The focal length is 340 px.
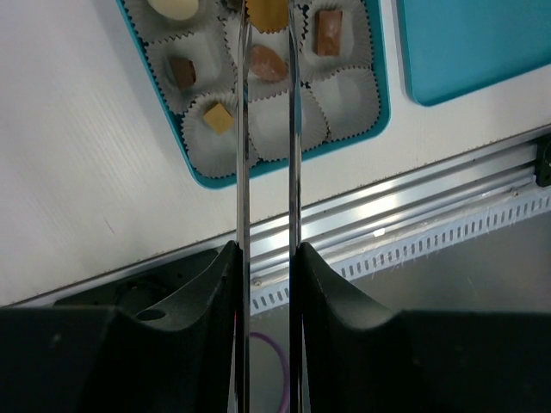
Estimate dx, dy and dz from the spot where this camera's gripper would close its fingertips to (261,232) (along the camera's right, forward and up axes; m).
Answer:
(-0.014, 0.243, -0.010)

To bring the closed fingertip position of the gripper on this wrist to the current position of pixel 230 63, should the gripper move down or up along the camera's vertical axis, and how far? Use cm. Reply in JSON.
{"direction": "up", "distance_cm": 14.1}

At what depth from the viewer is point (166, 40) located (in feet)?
0.855

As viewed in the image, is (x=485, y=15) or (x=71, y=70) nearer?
(x=71, y=70)

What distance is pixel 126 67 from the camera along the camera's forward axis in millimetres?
291

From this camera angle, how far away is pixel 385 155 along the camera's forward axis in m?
0.378

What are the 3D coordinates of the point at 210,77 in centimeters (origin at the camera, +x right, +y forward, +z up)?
(-5.8, 29.5, 11.4)

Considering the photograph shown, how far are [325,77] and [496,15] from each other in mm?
194

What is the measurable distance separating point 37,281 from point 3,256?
4.2 cm

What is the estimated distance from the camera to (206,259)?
392 millimetres

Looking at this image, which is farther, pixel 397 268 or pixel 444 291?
pixel 444 291

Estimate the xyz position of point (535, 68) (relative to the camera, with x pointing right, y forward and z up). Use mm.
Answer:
(279, 359, 150)

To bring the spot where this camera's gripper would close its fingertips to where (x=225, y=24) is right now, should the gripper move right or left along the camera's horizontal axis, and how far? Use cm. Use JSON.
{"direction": "left", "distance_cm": 3.7}

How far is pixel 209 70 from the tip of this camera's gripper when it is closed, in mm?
206

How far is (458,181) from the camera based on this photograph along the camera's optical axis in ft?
1.357

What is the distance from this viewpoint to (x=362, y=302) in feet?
0.269

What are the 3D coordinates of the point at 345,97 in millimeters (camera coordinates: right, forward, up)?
(66, 323, 106)

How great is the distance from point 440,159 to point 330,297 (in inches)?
14.44

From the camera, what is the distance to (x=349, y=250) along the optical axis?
0.428 meters

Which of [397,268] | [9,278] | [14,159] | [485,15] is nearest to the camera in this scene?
[14,159]

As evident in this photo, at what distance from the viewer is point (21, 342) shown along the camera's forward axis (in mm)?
32

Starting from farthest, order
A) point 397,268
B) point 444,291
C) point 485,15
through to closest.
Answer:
point 444,291
point 397,268
point 485,15

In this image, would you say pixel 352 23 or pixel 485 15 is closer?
pixel 352 23

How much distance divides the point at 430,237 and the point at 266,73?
0.985 ft

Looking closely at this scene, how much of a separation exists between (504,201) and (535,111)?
11.6 centimetres

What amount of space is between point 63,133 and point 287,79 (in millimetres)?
210

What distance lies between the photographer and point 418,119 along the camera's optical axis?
0.367 metres
